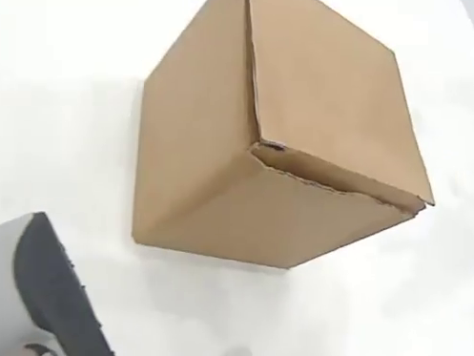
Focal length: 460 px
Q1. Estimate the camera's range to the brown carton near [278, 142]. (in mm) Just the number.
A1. 131

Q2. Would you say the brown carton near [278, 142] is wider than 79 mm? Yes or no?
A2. yes

